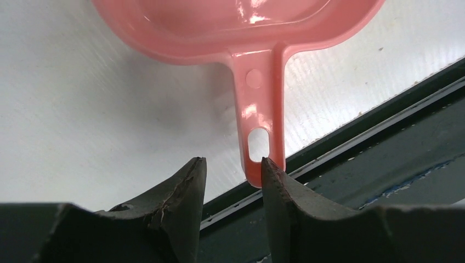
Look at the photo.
remaining stroke from fingertips to the glossy pink plastic dustpan located at (x=242, y=33): 0.047 m
left/right shift for the glossy pink plastic dustpan located at (x=242, y=33): 0.002 m right
